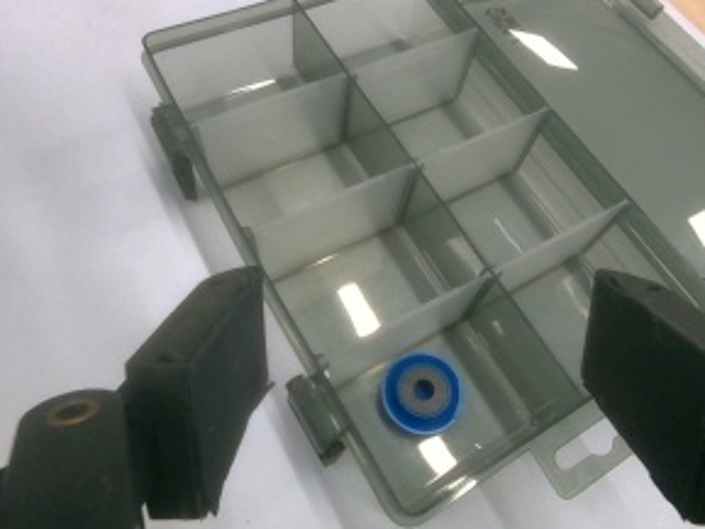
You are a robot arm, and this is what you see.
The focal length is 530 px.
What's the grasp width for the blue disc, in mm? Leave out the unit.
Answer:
27
